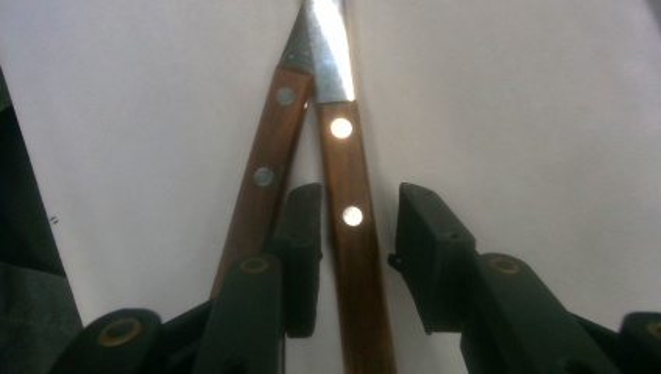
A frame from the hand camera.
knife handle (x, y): (354,234)
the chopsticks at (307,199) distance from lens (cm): not in this picture
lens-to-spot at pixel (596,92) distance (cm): 12
